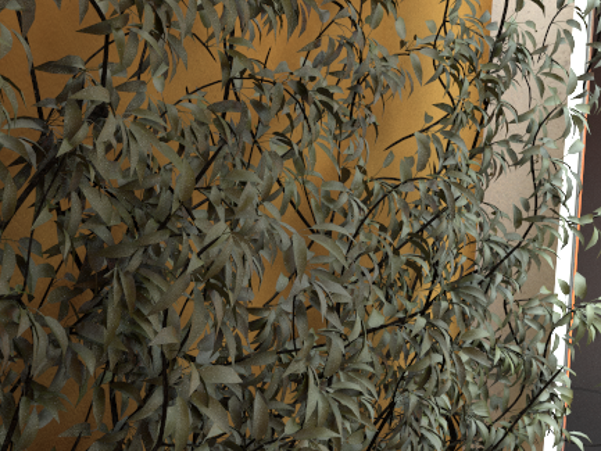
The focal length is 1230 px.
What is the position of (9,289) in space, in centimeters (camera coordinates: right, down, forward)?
(-39, 9, 165)

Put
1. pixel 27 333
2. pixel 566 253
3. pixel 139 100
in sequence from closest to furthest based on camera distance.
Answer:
pixel 139 100
pixel 27 333
pixel 566 253

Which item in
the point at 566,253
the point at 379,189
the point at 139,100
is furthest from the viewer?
the point at 566,253

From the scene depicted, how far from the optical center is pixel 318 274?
8.14 ft

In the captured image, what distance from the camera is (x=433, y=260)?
9.34ft

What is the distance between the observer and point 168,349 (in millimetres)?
1682

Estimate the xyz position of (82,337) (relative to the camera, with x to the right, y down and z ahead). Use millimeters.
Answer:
(-328, 169, 1841)

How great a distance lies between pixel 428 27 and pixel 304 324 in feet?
4.02

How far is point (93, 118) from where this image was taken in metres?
1.81

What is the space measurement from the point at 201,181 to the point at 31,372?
0.52 meters

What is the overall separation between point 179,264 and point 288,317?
1.71 feet

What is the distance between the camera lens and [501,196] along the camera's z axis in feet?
11.9

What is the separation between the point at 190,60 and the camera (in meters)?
2.46

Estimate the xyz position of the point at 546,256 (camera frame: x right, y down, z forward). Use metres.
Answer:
(0.63, 0.08, 3.21)

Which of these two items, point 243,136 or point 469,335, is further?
point 469,335

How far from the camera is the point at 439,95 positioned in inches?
134

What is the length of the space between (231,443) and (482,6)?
212cm

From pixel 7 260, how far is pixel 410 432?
938 millimetres

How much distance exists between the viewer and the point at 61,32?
2.14 metres

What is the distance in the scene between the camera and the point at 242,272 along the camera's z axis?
5.48 ft

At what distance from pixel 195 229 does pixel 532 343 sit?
149 cm

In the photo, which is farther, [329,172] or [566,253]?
[566,253]
